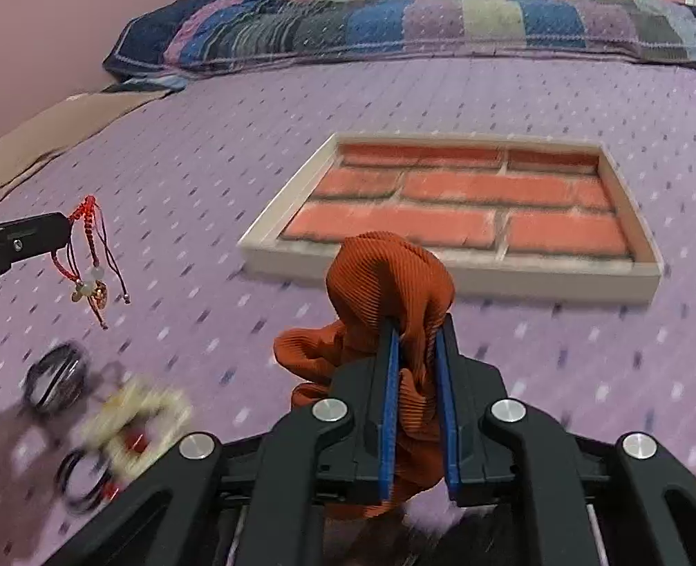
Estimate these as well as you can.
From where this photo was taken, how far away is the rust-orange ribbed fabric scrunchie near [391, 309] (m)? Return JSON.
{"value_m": 0.106}

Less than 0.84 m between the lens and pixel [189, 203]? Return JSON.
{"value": true}

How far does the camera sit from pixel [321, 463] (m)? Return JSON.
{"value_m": 0.071}

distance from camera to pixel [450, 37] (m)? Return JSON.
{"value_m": 0.960}

